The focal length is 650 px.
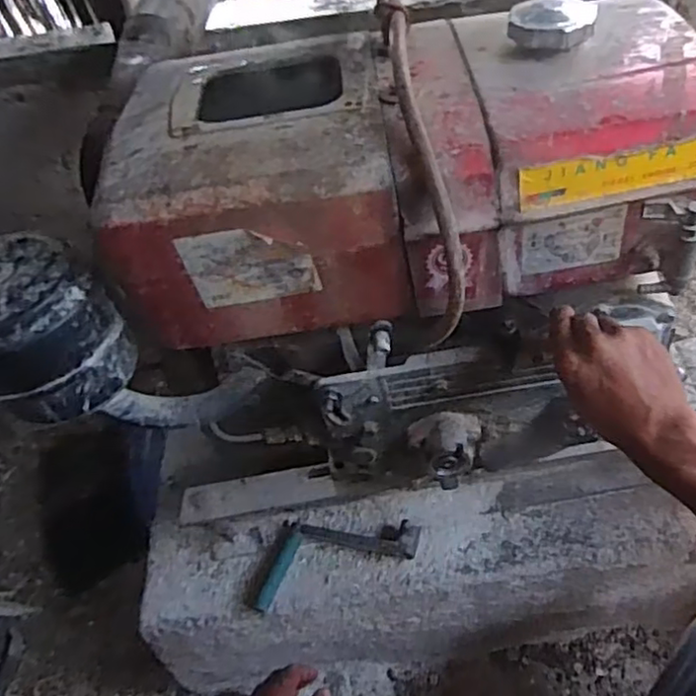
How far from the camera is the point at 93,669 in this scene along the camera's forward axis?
99.9 cm

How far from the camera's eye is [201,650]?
863mm

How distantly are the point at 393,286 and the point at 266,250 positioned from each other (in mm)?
98

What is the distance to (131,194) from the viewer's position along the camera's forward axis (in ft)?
1.526

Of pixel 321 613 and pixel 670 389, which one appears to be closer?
pixel 670 389

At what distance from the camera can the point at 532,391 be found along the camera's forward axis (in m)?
0.584

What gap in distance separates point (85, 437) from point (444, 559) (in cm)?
73.7

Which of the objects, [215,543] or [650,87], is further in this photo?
[215,543]

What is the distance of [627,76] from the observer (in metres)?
0.448

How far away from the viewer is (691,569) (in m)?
0.749

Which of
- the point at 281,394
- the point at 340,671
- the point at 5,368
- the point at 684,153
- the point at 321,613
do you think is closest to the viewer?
the point at 684,153

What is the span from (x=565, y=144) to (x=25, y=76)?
3.257 ft

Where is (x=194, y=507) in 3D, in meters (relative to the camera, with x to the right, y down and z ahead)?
(-0.170, 0.185, 0.785)

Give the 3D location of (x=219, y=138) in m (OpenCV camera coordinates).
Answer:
(-0.085, -0.145, 0.479)

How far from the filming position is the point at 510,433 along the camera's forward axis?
0.612m

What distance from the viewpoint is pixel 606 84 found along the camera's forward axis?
447 mm

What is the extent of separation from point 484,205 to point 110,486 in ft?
3.046

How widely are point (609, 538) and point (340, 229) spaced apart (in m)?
0.519

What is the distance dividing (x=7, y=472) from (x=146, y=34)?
81.5cm

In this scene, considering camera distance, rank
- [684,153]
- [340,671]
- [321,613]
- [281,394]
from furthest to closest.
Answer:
1. [340,671]
2. [321,613]
3. [281,394]
4. [684,153]

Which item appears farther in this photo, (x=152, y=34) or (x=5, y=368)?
(x=152, y=34)

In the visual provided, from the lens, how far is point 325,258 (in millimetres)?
489

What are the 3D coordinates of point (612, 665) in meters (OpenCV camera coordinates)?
(0.353, 0.425, 0.816)
